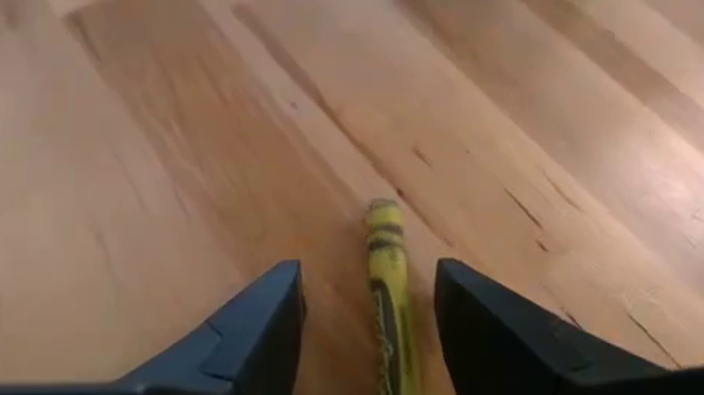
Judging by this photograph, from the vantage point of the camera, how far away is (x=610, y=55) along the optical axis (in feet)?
0.49

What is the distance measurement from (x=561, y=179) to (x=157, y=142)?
3.86 inches

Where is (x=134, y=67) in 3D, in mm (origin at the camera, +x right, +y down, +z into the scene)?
(-52, -31, 112)

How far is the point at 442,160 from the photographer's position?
0.12 m

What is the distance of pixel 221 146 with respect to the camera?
0.11 meters

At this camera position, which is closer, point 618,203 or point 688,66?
point 618,203

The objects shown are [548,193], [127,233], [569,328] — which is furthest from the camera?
[548,193]

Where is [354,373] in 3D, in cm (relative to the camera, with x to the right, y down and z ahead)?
(0.0, 3.4, 9.4)

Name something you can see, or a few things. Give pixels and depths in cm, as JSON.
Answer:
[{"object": "yellow crayon", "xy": [387, 316], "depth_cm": 9.6}]

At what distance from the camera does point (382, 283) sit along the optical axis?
99mm

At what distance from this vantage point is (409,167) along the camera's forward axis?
117 mm

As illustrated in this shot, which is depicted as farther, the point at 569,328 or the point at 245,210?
the point at 245,210

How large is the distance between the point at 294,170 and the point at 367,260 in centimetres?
2.6

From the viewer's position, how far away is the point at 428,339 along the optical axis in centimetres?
10.1

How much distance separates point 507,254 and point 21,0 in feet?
0.43

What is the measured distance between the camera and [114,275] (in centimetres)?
9.1

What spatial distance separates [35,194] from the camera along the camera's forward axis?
0.09m
